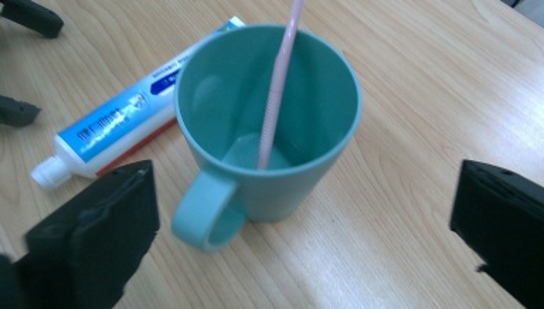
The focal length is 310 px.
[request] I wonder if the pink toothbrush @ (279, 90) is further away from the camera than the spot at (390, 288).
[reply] No
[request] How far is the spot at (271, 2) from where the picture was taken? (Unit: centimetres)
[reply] Approx. 32.4 cm
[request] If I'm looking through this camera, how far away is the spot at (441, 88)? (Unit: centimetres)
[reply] Approx. 28.0 cm
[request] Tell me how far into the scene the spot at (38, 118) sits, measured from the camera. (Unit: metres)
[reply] Approx. 0.246 m
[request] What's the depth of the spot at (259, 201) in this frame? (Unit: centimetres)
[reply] Approx. 15.7 cm
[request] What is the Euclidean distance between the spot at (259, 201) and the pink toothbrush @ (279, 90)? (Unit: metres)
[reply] Approx. 0.060 m
